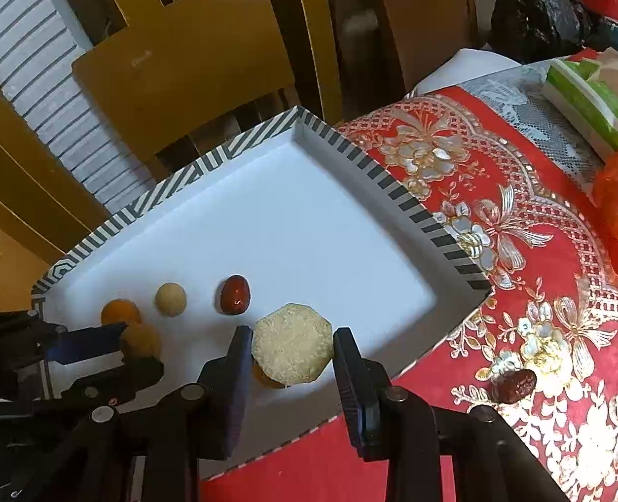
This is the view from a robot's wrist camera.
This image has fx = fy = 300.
What depth would a depth sensor at the camera report for the point at column 354, row 87 (inches)? A rough figure will do. Just the number.
30
Could you estimate how much farther the tray at pixel column 320, row 231 is from the camera than the loose red date at pixel column 514, row 385 (inches)? A rough figure will do. Just the number.
3
Depth to the red patterned tablecloth at pixel column 542, row 291, please. Report lengths in inches. A rough figure will do. Just the number.
7
How long would a straight line from the red patterned tablecloth at pixel column 542, row 291 to the loose red date at pixel column 514, row 385 be (inches)? A rough figure will do. Just the number.
3
